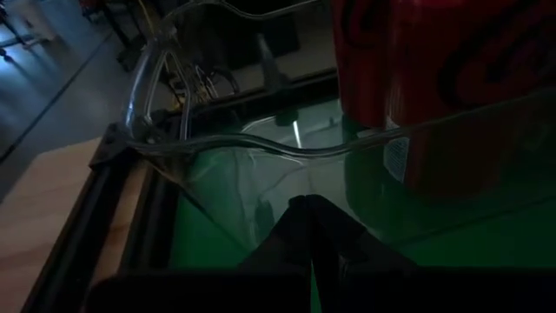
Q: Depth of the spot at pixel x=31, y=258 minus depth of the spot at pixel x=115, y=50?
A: Around -284.7 centimeters
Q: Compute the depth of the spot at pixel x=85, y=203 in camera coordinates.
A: Around 21.6 centimeters
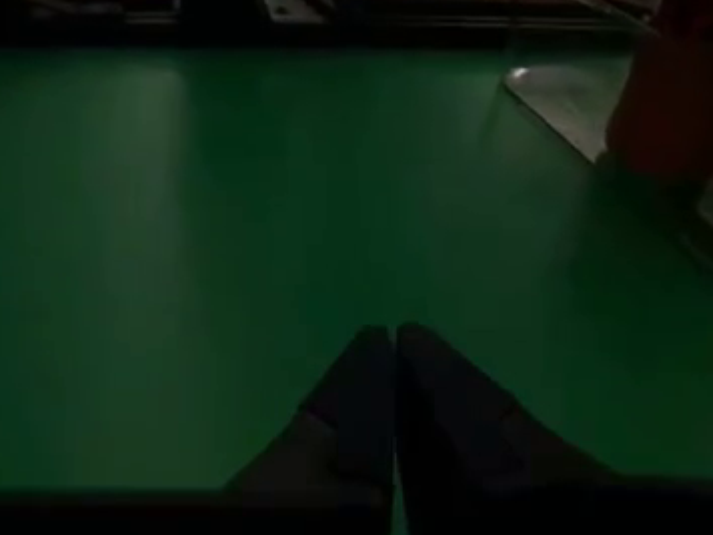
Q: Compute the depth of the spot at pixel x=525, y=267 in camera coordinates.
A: Around 30.3 centimeters
